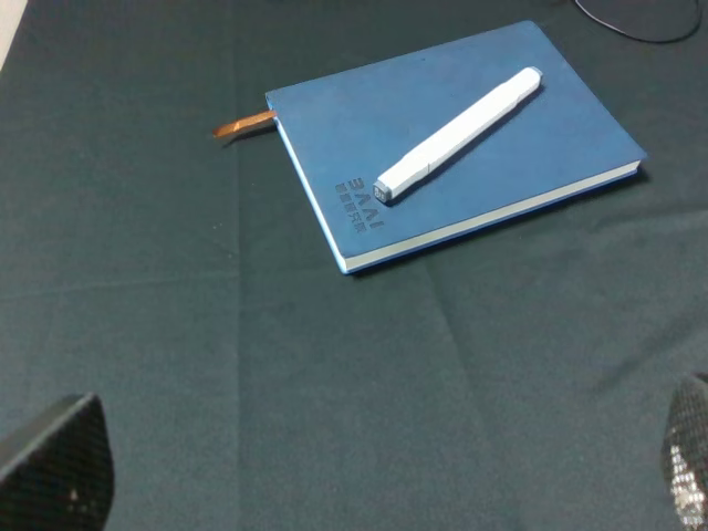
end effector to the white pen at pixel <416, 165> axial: 29.8 cm.
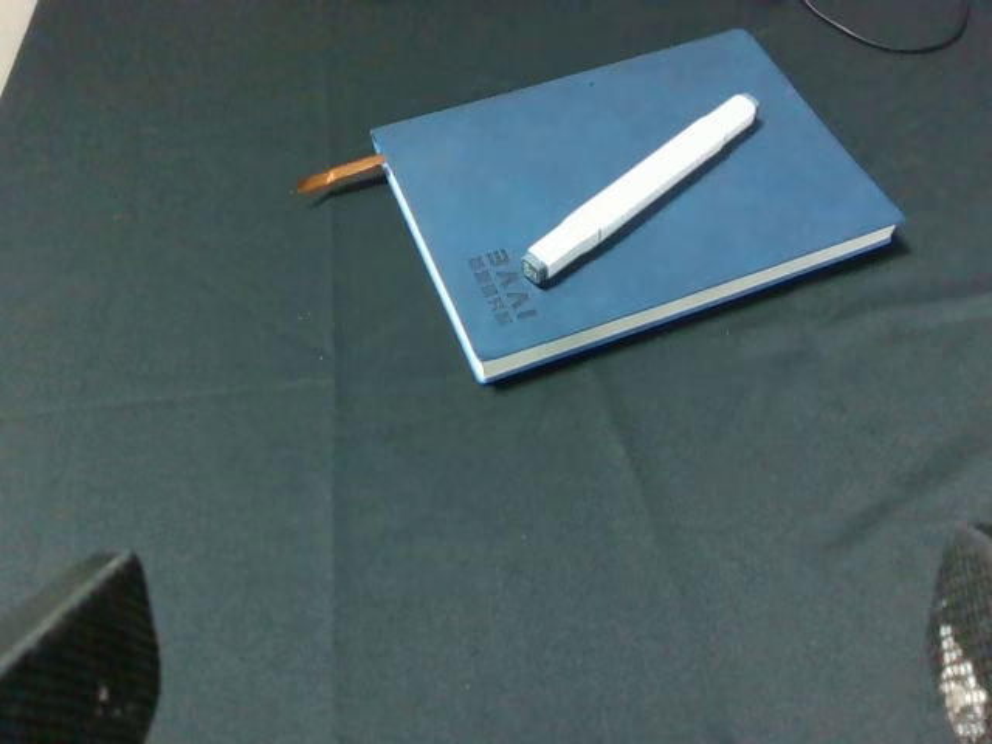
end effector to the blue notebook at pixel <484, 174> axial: 34.5 cm.
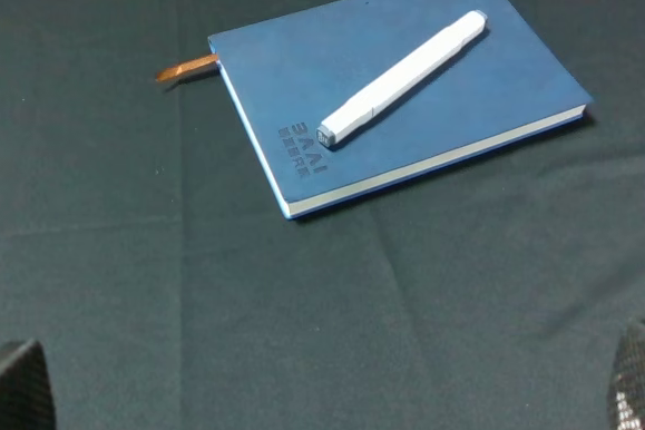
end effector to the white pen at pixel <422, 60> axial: 33.3 cm.
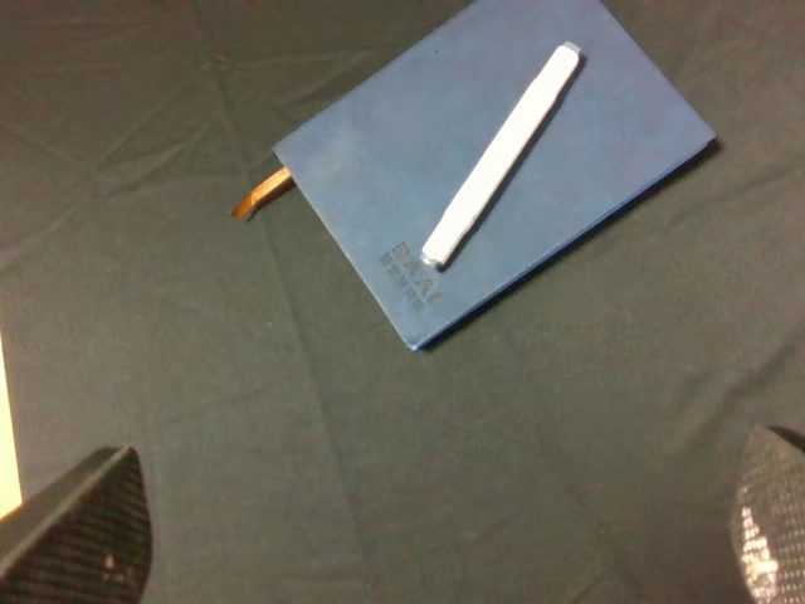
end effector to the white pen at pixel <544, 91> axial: 33.8 cm.
